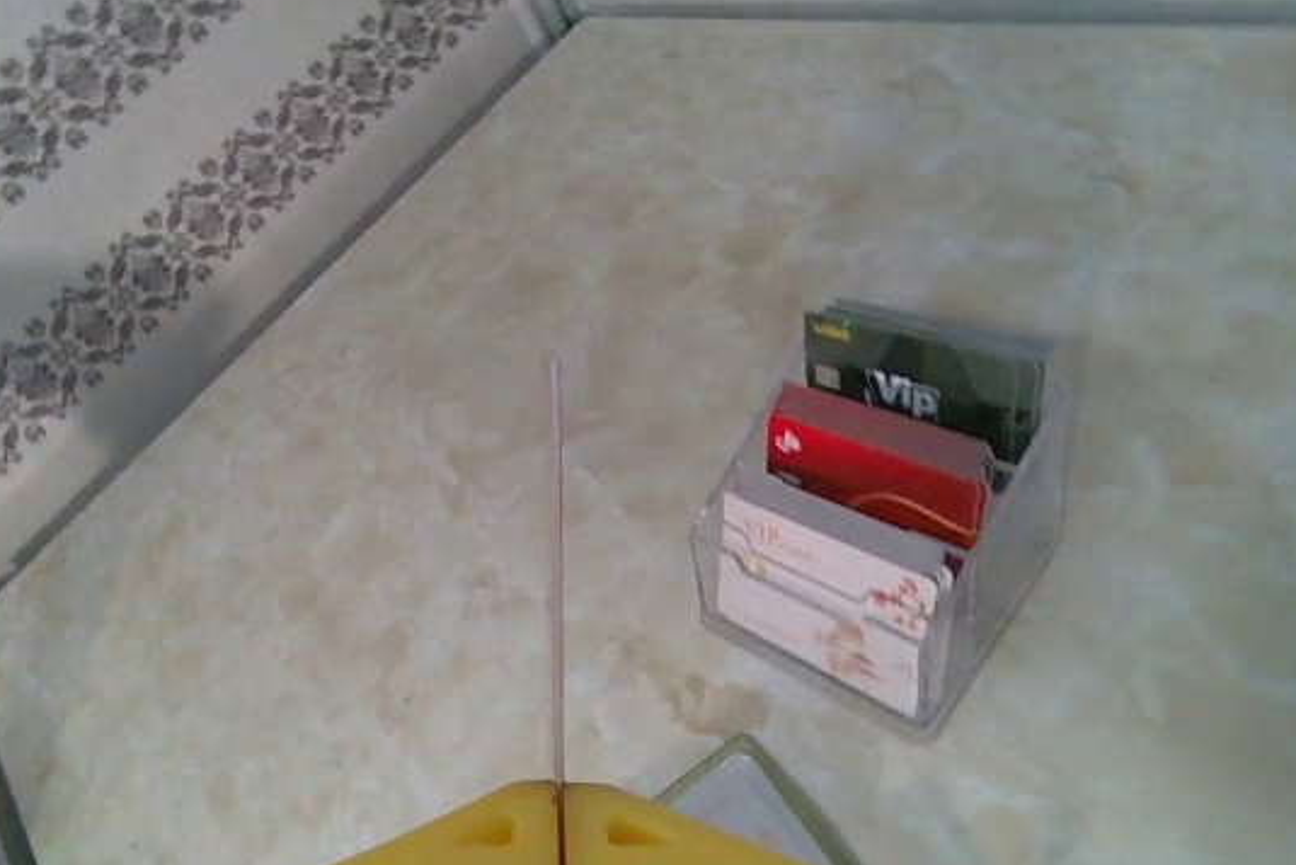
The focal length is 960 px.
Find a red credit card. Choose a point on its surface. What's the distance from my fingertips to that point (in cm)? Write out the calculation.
Where the fingertips would meet: pixel (556, 835), depth ≈ 9.3 cm
Red credit card: pixel (914, 476), depth ≈ 32.2 cm
Ahead = object depth - fingertip depth = 32.2 - 9.3 = 22.9 cm
Right of the fingertips ≈ 12.3 cm
Down from the fingertips ≈ -3.5 cm
Total distance = √(ahead² + right² + down²) = √(22.9² + 12.3² + (-3.5)²) = 26.2 cm
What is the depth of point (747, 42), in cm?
67.1
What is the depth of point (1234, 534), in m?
0.323
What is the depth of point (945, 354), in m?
0.329
